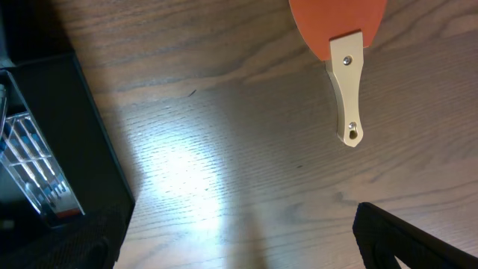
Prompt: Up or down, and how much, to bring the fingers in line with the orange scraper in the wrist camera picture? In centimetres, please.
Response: up by 7.2

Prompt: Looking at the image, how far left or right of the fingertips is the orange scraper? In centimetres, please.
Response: right by 9.5

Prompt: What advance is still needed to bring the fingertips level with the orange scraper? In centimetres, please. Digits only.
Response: 18.1

